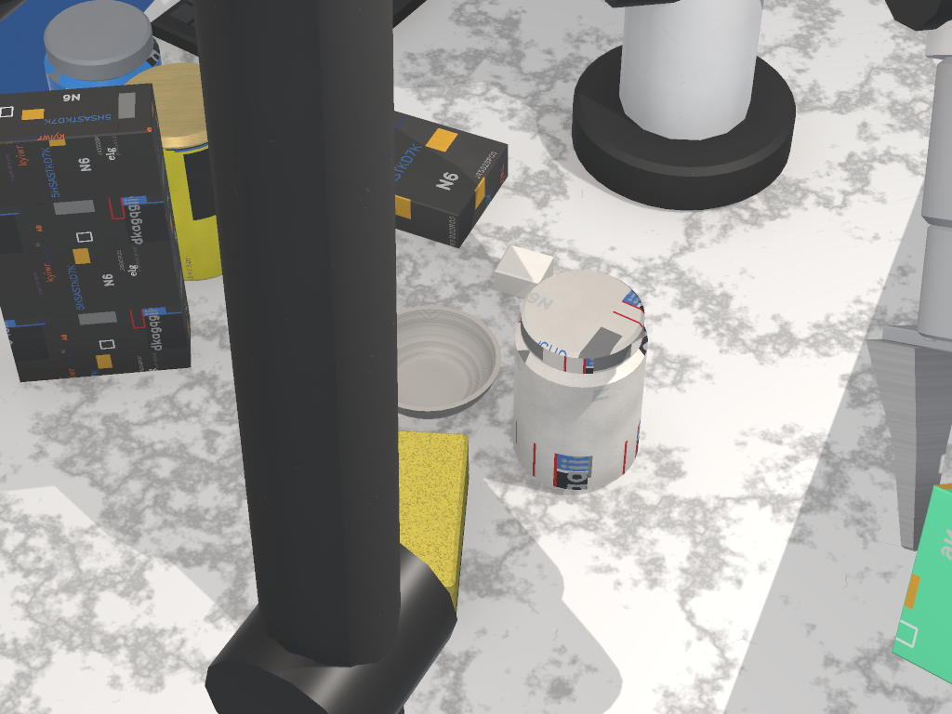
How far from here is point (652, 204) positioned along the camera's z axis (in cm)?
114.7

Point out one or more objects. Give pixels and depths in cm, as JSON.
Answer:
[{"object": "box", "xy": [88, 235], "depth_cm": 97.9}]

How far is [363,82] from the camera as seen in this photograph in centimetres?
48.1

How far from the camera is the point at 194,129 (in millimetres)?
1033

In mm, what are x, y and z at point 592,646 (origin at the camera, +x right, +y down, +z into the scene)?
(58, 144, 931)

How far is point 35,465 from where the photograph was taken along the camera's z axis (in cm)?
101.2

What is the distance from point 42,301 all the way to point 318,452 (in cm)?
47.2

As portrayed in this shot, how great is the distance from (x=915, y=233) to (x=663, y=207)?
15.3cm

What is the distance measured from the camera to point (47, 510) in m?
0.99

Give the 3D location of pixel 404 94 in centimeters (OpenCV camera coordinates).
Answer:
(-4.7, -17.2, 122.8)

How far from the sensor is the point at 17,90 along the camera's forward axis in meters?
1.76

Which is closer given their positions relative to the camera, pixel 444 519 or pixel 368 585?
pixel 368 585

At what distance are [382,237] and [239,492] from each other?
0.49m

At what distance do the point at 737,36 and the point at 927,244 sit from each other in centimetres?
39.8

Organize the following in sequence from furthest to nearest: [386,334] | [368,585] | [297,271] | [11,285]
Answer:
[11,285], [368,585], [386,334], [297,271]

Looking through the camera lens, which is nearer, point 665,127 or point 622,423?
point 622,423

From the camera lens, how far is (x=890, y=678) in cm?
91.8

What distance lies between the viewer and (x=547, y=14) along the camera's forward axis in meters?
1.29
